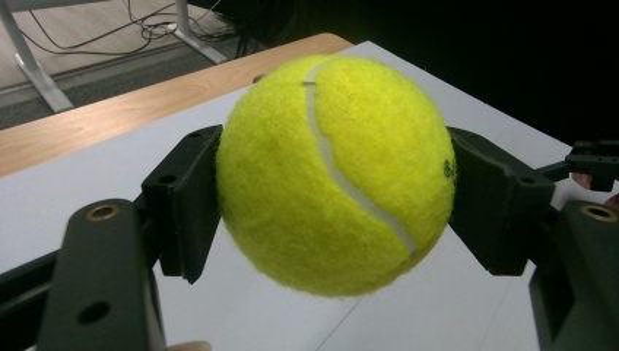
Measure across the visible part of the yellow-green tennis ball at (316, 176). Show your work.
Real size ≈ 6.6 cm
Edges: (218, 176), (454, 176)
Size in pixels = 454 - 218 = 236 px
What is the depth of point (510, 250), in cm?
8.1
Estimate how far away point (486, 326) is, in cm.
26.8
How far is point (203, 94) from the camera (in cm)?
46.6
